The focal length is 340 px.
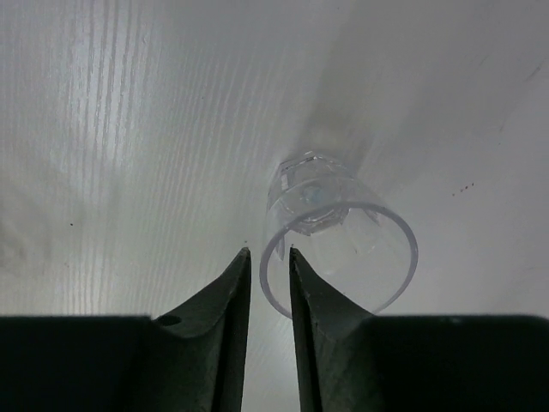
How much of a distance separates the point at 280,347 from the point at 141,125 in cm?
19.3

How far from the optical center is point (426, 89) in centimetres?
17.0

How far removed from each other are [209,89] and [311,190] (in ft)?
0.239

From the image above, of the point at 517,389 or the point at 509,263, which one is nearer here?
the point at 517,389

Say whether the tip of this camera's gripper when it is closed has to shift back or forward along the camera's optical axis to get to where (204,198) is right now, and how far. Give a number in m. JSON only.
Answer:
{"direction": "forward", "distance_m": 0.043}

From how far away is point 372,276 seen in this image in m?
0.228

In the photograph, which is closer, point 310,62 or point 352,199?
point 310,62

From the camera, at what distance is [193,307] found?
8.4 cm

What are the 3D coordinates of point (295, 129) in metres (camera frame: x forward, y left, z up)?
(0.175, -0.012, 0.040)

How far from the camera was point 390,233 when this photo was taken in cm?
21.0

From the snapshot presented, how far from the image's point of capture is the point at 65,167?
0.176m

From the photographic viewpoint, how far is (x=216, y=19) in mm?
147

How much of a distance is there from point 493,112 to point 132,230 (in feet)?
0.701

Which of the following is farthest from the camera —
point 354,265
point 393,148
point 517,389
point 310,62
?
point 354,265

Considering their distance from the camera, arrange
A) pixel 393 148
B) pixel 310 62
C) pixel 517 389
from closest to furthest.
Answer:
pixel 517 389
pixel 310 62
pixel 393 148

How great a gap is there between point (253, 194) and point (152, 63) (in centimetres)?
8.4

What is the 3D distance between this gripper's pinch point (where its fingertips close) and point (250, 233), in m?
0.059

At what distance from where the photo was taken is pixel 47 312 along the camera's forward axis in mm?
227

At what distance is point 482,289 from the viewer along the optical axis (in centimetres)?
25.0

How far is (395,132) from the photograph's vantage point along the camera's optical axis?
18.0cm

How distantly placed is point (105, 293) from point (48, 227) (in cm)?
5.7

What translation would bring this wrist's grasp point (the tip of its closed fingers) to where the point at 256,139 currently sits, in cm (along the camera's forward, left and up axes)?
(2.7, 0.7, 5.6)

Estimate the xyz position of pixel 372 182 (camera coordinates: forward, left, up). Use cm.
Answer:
(19.5, -5.8, 1.4)

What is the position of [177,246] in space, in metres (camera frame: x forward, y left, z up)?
(0.207, 0.059, -0.025)

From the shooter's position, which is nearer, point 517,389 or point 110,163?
point 517,389

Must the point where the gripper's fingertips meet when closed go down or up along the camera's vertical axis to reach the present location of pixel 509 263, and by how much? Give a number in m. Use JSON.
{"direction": "down", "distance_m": 0.020}

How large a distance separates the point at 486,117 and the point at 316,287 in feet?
0.495
